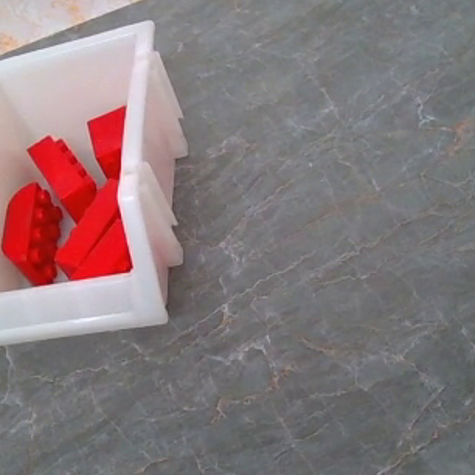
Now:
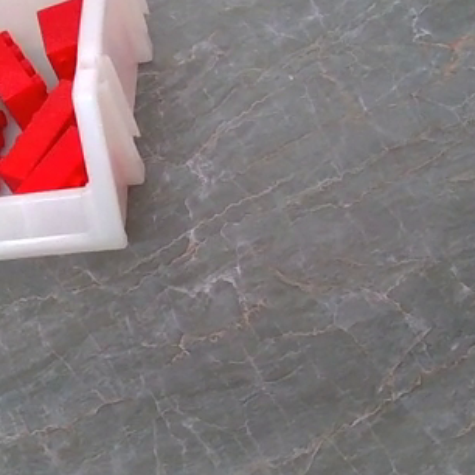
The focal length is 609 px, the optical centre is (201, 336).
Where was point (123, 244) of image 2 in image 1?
[164, 320]
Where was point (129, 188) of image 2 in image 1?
[169, 269]
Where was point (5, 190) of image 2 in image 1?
[62, 276]
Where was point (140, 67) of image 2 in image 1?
[177, 162]
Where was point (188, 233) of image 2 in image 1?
[222, 307]
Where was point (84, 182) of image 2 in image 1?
[129, 268]
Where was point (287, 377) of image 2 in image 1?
[315, 435]
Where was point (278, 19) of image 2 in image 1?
[298, 113]
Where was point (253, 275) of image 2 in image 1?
[281, 343]
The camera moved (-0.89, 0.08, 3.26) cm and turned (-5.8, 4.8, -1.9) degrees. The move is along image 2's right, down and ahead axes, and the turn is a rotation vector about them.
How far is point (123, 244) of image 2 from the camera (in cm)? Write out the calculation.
Match in image 1: (164, 320)
Lens distortion: small
With the camera's turn undone = (164, 320) rotated by (5.8, -4.8, 1.9) degrees = (113, 255)
Shift in y = 255 - 244 = 11 px
Pixels from centre = 255 - 336 = -81 px
Depth = (focal length * move down - pixels from centre * move ahead) / shift = (609 * 0.08 - (-81) * 3.26) / 11 = (48.72 - (-264.06)) / 11 = 312.78 / 11 = 28.4 cm
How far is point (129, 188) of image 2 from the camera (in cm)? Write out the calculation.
Match in image 1: (169, 269)
Lens distortion: small
With the camera's turn undone = (169, 269) rotated by (5.8, -4.8, 1.9) degrees = (120, 203)
Shift in y = 203 - 188 = 15 px
Pixels from centre = 203 - 336 = -133 px
Depth = (focal length * move down - pixels from centre * move ahead) / shift = (609 * 0.08 - (-133) * 3.26) / 15 = (48.72 - (-433.58)) / 15 = 482.3 / 15 = 32.2 cm
